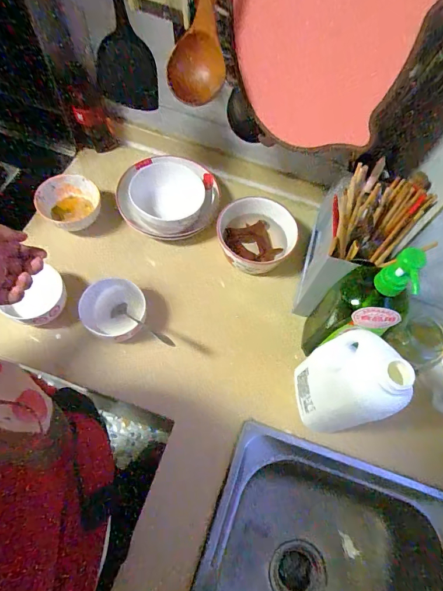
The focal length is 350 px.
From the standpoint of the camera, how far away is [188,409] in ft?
1.851

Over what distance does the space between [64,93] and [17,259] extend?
41.4 centimetres

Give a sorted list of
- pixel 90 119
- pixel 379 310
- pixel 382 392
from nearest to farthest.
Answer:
pixel 382 392, pixel 379 310, pixel 90 119

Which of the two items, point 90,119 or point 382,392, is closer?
point 382,392

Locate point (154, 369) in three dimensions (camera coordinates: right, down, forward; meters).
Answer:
(-0.115, 0.132, 0.587)

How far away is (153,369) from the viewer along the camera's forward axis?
58.7 cm

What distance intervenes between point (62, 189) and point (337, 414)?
0.618m

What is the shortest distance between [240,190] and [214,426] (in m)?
0.497

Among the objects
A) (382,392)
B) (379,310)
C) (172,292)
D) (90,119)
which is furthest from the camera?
(90,119)

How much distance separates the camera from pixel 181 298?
0.656m

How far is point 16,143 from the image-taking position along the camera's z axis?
73.8 centimetres

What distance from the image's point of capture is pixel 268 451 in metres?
0.542

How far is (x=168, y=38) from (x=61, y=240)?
36.7 centimetres

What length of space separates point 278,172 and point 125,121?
32.3 centimetres

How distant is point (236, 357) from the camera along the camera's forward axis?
0.594 m

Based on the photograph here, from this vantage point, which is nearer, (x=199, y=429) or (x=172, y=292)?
(x=199, y=429)

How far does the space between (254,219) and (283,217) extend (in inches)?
2.15

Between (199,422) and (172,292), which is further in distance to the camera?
(172,292)

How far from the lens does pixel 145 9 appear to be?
527mm

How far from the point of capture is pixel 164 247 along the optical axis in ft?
2.267

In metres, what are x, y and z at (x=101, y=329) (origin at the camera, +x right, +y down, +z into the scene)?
(-0.193, 0.058, 0.554)

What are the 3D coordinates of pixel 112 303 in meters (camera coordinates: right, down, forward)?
(-0.182, 0.018, 0.584)

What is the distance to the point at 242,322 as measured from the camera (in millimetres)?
628
